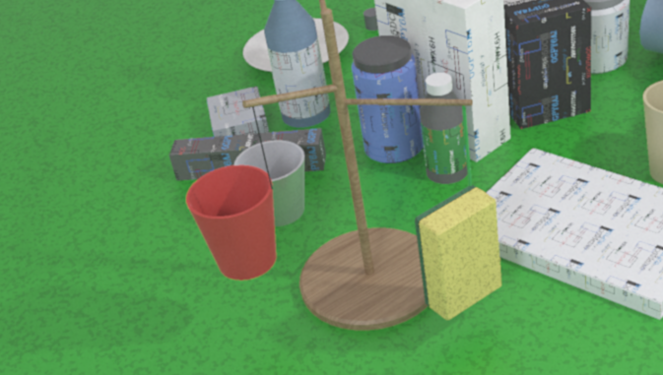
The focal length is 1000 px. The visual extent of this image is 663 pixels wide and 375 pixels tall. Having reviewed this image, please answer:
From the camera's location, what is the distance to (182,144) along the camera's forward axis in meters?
1.319

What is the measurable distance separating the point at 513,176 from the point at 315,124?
318 mm

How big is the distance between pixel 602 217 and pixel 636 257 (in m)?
0.074

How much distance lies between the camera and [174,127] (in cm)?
144.0

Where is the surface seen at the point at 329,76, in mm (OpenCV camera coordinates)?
(-3, -166, 1490)

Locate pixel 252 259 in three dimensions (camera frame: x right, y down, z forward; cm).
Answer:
(-7.8, 7.1, 98.9)

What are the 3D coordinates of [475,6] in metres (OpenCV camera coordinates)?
(0.164, -0.207, 1.147)

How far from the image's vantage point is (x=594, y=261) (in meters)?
1.056

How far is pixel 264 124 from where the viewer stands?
1.373m

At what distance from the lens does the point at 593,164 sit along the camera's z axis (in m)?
1.224

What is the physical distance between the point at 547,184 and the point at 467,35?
0.196 m

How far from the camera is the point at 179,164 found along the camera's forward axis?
4.306 feet

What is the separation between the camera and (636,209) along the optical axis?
1.113 m

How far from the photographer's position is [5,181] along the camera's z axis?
139.2 centimetres

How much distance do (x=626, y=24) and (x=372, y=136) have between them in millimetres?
385

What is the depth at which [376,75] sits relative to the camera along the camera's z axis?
1.209 meters

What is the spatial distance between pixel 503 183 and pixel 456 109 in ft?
0.339
